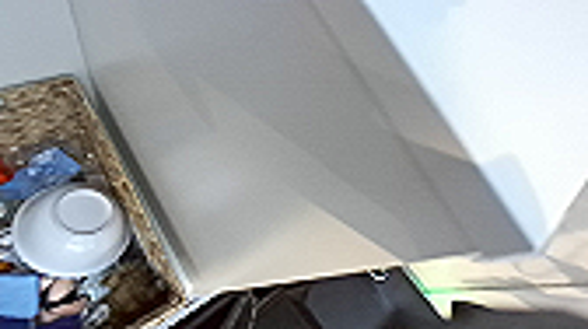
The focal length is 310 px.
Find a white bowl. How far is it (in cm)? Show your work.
Location: (71, 229)
Opposite edges: (70, 187), (70, 274)
Size in pixels = 274 - 187 = 87 px
Real size ≈ 15.6 cm
Distance = focal length × real size / size in pixels = 310 × 15.6 / 87 = 55.6 cm
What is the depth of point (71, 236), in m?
0.552
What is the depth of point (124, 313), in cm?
59.5
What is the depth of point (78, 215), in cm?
56.4
